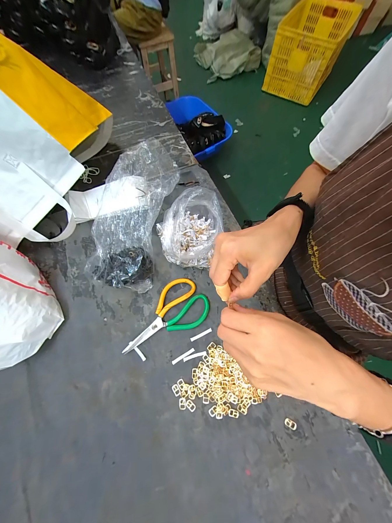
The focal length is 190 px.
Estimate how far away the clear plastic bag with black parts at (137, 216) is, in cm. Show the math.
Endpoints: (152, 138), (114, 287)
Real size: about 33.0 cm
Apparent size = sqrt((152 - 114)^2 + (287 - 138)^2) = 154 px
Depth = focal length * real size / apparent size = 190 * 33.0 / 154 = 40.7 cm
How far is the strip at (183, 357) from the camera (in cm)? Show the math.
Endpoints: (171, 363), (194, 349)
Real size: about 5.4 cm
Apparent size = sqrt((194 - 171)^2 + (363 - 349)^2) = 27 px
Depth = focal length * real size / apparent size = 190 * 5.4 / 27 = 38.0 cm
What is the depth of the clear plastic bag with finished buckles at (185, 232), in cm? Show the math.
Endpoints: (192, 186), (192, 267)
Real size: about 17.7 cm
Apparent size = 267 - 186 = 81 px
Depth = focal length * real size / apparent size = 190 * 17.7 / 81 = 41.5 cm
